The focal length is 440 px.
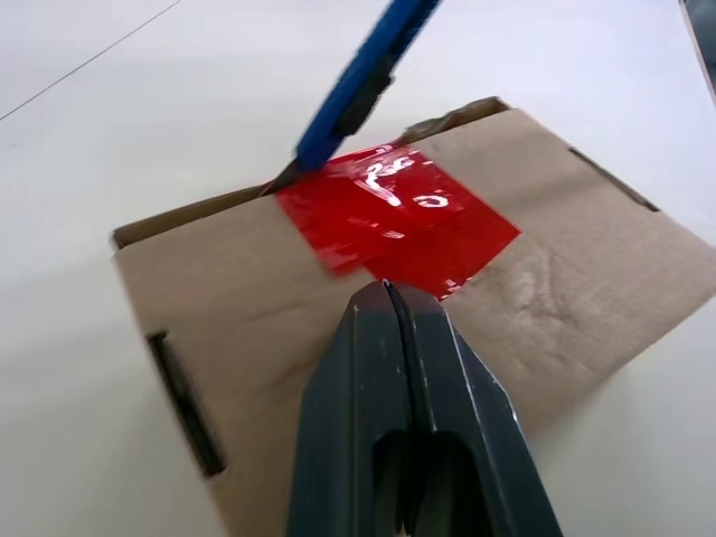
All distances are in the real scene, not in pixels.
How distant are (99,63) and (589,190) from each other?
0.27 meters

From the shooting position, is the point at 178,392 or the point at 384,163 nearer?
the point at 178,392

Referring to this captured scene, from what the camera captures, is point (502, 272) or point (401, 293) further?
point (502, 272)

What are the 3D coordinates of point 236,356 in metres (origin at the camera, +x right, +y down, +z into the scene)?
(-0.025, 0.018, 0.092)

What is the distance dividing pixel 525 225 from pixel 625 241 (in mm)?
29

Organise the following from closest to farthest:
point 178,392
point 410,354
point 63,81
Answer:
point 410,354
point 178,392
point 63,81

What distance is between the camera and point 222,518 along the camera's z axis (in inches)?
2.89

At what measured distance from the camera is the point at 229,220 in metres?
0.12

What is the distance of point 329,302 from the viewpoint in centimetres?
10.3

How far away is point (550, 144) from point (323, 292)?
4.04 inches

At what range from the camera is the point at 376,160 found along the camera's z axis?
5.45 inches

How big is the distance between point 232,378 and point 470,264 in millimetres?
66

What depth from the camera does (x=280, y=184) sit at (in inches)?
5.00

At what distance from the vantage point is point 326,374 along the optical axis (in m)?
0.07

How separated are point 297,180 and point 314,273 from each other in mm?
35

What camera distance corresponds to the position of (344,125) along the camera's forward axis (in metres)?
0.13

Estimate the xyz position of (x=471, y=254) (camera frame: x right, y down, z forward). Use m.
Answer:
(0.030, -0.004, 0.118)

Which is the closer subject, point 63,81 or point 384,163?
point 384,163

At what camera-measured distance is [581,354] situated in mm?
101

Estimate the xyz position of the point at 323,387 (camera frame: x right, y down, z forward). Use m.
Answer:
(-0.005, 0.017, 0.064)

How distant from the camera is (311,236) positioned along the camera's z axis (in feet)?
0.38

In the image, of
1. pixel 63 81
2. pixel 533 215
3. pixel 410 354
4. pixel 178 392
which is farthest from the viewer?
pixel 63 81

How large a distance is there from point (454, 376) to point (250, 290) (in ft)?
0.19
